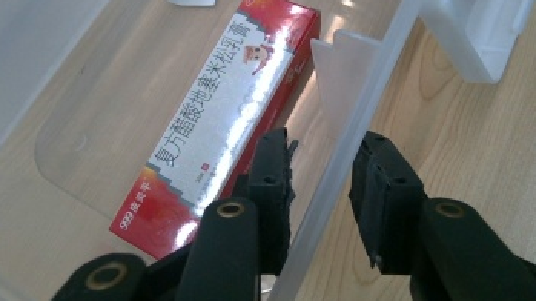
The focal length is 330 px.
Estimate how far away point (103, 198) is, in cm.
18.8
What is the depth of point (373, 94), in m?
0.084
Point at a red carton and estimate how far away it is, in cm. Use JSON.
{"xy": [243, 86], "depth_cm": 16.1}
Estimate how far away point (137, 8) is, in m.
0.223
